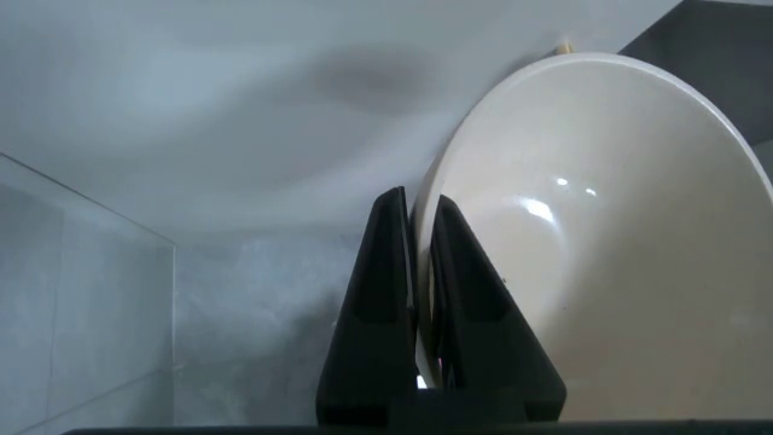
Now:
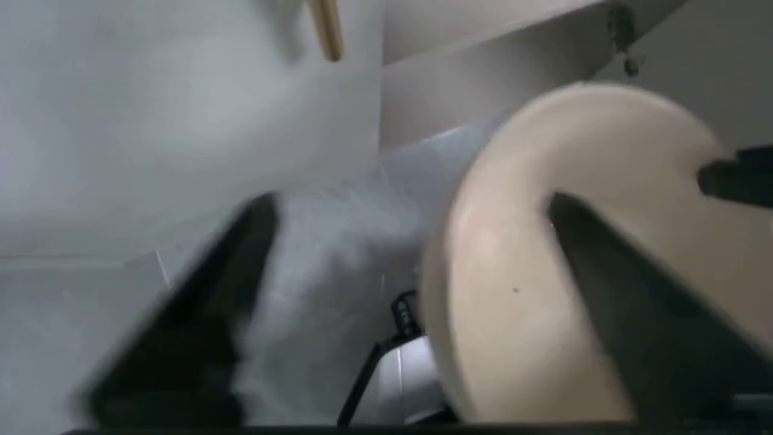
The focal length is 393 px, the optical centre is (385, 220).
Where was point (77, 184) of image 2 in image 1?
[256, 185]
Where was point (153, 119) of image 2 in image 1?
[346, 164]
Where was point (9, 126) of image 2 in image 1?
[294, 150]
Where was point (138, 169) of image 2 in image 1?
[292, 187]
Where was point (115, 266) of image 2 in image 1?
[150, 247]
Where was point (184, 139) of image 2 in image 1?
[338, 178]
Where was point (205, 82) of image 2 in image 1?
[392, 155]
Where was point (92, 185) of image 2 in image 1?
[259, 188]
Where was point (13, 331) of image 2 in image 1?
[88, 278]
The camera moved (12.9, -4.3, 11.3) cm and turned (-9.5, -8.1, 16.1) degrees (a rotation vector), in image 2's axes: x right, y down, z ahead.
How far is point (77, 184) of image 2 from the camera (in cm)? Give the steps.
In image 1: (256, 185)
Lens distortion: small
Without the rotation = (256, 185) rotated by (9.5, 8.1, -16.1) degrees = (299, 150)
Shift in x = 299 - 77 = 222 px
Pixels from centre = 299 - 385 = -86 px
Depth = (focal length * move right - pixels from centre * move ahead) / shift = (393 * 12.9 - (-86) * 11.3) / 222 = (5069.7 - (-971.8)) / 222 = 6041.5 / 222 = 27.2 cm
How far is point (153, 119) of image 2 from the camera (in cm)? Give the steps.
In image 1: (346, 164)
Lens distortion: small
Without the rotation = (346, 164) rotated by (9.5, 8.1, -16.1) degrees = (377, 102)
Shift in x = 377 - 153 = 224 px
Pixels from centre = 377 - 385 = -8 px
Depth = (focal length * move right - pixels from centre * move ahead) / shift = (393 * 12.9 - (-8) * 11.3) / 224 = (5069.7 - (-90.4)) / 224 = 5160.1 / 224 = 23.0 cm
